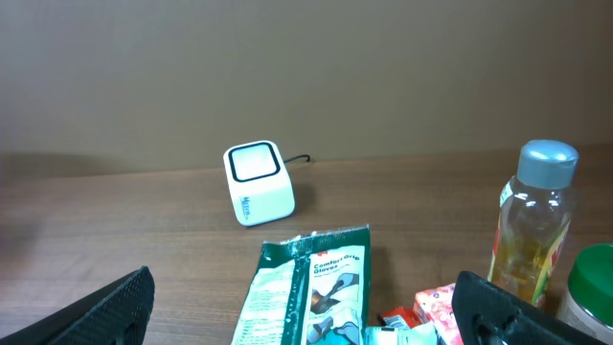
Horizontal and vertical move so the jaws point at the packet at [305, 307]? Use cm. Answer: 0.1 cm to the right / 16.2 cm down
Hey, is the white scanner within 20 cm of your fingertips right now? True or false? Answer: False
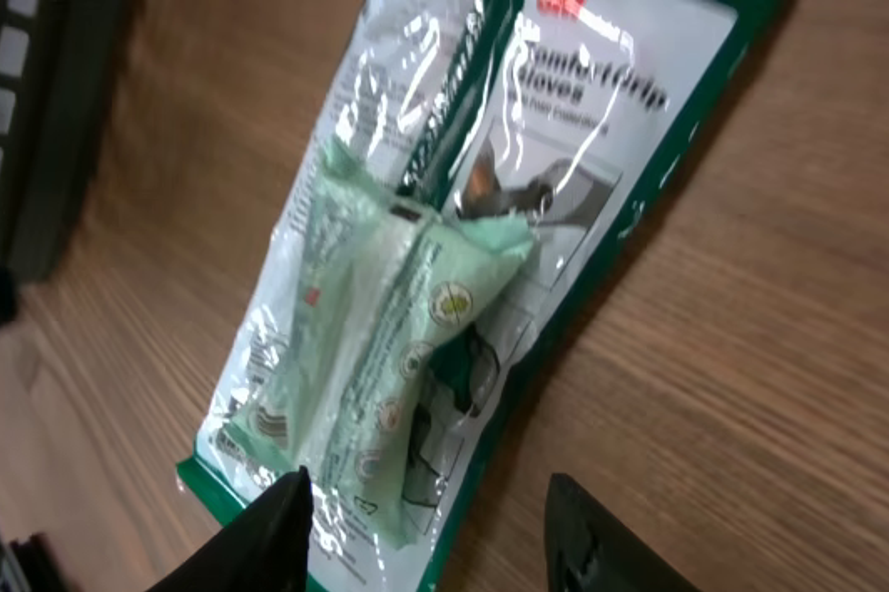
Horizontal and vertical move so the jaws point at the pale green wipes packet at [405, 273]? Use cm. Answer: 0.7 cm to the left / 1.3 cm up
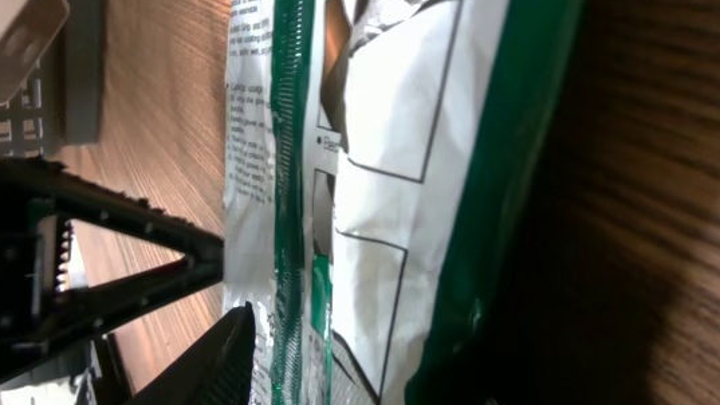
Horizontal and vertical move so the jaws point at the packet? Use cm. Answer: 0.9 cm to the right / 6.4 cm up
